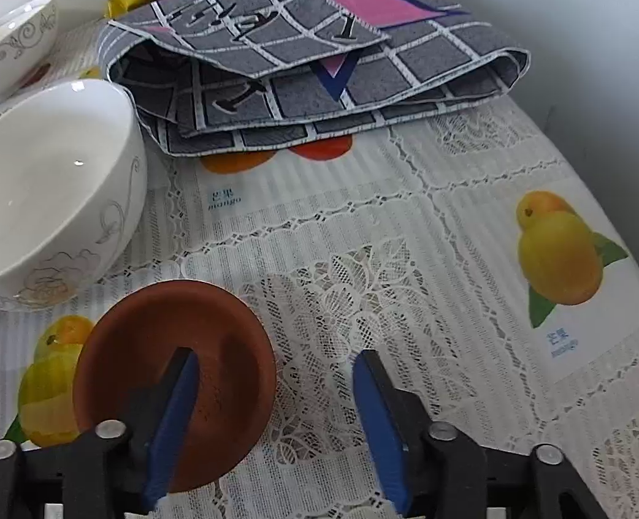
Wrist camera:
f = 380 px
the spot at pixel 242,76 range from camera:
7.8 inches
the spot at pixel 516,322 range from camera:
5.7 inches
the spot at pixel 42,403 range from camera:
4.9 inches
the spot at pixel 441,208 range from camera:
6.9 inches
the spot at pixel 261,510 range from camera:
4.3 inches
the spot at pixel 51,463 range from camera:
2.3 inches
